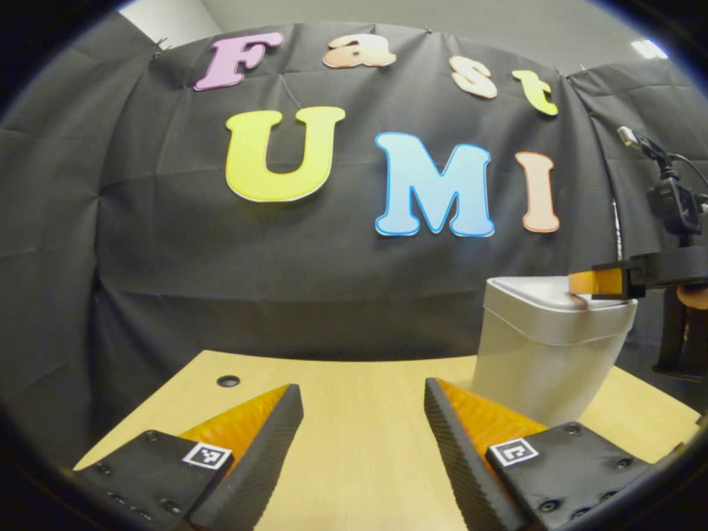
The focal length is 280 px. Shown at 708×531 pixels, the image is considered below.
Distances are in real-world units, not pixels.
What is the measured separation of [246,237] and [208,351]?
1.307ft

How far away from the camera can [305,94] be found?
2.184 ft

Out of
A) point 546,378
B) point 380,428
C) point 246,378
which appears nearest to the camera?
point 546,378

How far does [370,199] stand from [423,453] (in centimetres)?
65.6

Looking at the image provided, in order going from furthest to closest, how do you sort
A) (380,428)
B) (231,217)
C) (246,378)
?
(231,217) → (246,378) → (380,428)

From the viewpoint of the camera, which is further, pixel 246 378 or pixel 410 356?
pixel 410 356

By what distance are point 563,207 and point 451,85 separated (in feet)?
2.090

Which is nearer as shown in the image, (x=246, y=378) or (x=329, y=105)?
(x=246, y=378)

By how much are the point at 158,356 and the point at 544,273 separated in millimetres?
1346

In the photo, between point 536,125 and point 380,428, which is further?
point 536,125

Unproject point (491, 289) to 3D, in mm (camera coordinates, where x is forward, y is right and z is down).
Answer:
(396, 222, 43)

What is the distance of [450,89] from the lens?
2.297 ft

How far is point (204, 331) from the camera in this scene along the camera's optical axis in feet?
2.244

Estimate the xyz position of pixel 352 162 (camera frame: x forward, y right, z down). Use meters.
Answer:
(0.688, -0.004, -0.319)

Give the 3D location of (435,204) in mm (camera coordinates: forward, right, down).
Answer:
(710, 226, -192)

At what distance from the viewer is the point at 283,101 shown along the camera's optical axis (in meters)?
0.661

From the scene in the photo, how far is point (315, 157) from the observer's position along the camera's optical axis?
674 millimetres

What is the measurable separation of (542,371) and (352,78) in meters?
0.961

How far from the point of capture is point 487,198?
728mm

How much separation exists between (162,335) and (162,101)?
36.69 inches

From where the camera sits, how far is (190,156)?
64.1 cm

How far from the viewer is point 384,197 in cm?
69.8

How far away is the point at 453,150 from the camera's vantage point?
2.348ft
